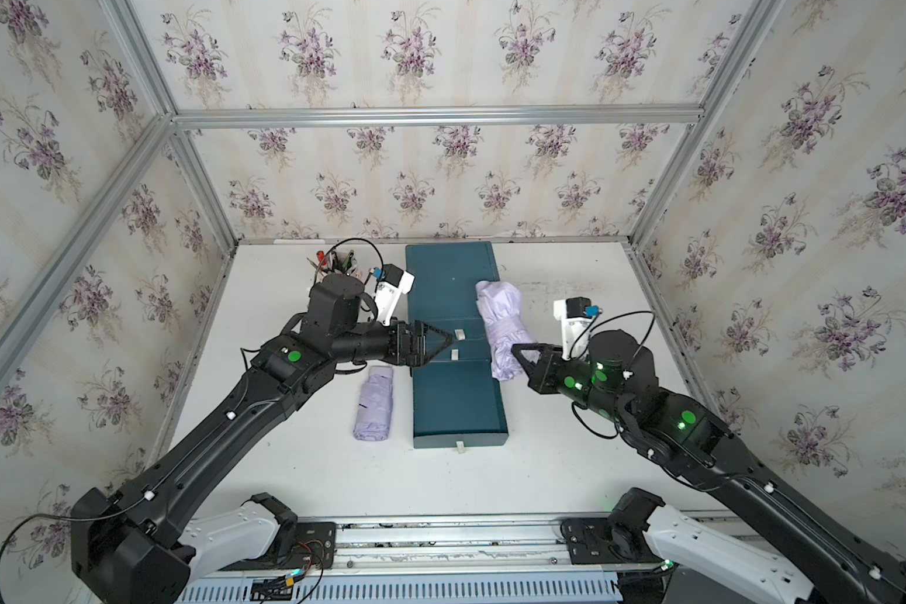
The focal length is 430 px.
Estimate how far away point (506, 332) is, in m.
0.708
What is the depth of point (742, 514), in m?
0.466
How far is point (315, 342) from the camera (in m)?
0.556
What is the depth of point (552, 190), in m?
1.164
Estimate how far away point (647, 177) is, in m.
1.122
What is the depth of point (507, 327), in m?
0.718
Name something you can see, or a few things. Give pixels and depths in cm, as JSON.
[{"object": "aluminium rail beam", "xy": [493, 545], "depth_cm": 76.1}]
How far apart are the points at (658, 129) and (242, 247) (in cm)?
113.9
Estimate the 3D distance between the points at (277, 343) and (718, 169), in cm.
101.8
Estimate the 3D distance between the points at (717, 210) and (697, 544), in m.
0.718
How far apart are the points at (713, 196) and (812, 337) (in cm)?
37.5
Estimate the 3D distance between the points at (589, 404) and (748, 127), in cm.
75.0
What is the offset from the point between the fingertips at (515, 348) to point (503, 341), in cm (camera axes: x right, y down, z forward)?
-1.9, -1.2, 0.1
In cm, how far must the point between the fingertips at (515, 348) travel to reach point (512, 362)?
2.9
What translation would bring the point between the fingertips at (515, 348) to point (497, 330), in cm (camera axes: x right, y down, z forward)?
-2.7, -2.8, 1.7
